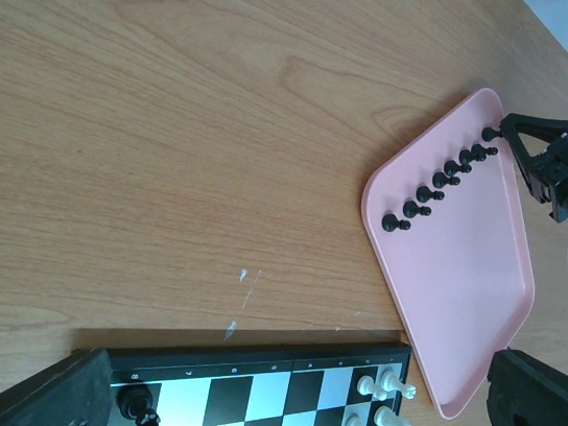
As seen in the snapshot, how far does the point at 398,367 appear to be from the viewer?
0.36 m

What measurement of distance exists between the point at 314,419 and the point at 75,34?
294 millimetres

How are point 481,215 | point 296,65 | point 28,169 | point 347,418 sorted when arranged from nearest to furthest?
1. point 28,169
2. point 296,65
3. point 347,418
4. point 481,215

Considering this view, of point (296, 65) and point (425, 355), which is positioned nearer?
point (296, 65)

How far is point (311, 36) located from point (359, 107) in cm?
6.6

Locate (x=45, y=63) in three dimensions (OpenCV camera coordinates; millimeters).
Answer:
(-115, -72, 202)

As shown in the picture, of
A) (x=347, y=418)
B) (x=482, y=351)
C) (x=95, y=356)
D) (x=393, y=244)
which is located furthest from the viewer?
(x=482, y=351)

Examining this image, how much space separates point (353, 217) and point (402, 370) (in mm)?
152

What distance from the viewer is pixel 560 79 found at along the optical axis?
0.52 meters

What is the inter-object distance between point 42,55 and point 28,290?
0.12 m

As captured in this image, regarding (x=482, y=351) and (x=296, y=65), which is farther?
(x=482, y=351)

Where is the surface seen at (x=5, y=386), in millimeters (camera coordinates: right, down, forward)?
(-139, 87, 204)

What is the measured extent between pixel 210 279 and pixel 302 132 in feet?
0.40

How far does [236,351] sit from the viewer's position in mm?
266

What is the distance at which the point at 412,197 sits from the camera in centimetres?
36.8

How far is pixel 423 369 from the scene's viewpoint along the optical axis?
0.39 metres

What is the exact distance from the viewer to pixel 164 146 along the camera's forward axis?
239mm

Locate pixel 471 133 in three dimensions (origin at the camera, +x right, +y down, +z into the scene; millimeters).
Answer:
(190, -81, 409)

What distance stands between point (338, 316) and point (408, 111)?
18.7cm

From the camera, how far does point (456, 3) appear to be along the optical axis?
380 millimetres

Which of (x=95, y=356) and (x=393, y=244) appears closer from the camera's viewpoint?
(x=95, y=356)

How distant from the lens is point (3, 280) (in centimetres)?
20.0

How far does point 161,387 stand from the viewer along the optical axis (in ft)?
0.77
